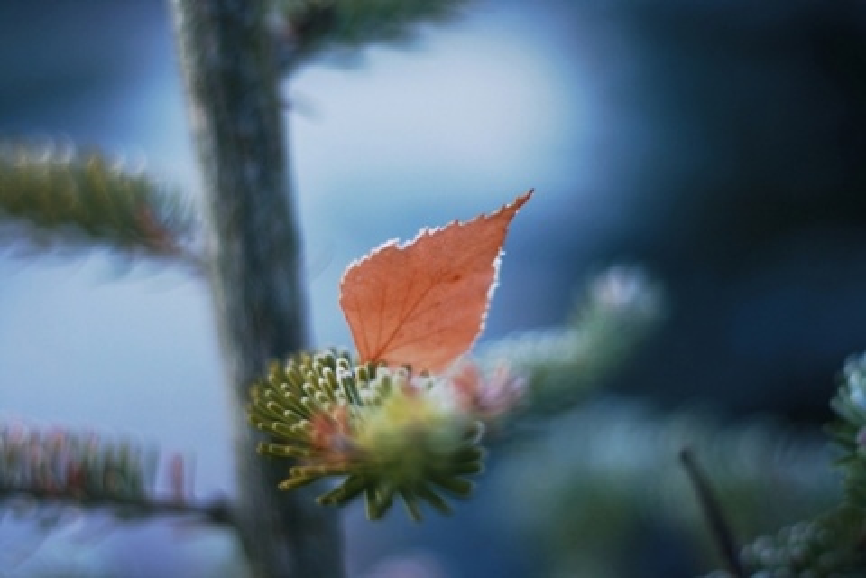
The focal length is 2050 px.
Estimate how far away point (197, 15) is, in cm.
48.8
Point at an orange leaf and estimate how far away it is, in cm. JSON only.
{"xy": [426, 291], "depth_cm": 37.5}
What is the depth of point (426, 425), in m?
0.336
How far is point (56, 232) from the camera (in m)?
0.560
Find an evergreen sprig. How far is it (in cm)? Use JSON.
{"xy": [367, 432], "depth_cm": 34.6}
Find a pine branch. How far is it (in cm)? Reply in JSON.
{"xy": [583, 342], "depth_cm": 62.7}
